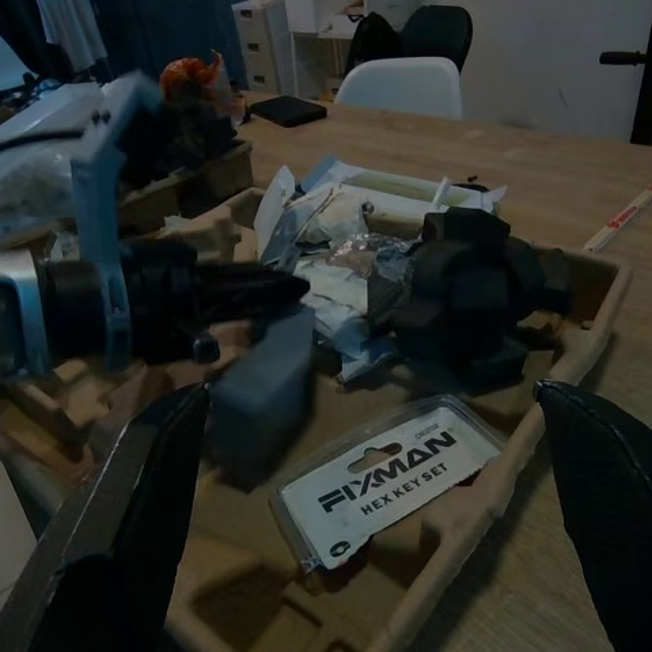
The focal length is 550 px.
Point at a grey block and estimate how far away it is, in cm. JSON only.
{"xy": [262, 386], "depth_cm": 29.6}
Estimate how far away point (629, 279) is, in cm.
33.1
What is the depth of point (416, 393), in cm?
30.9
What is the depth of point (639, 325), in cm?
36.8
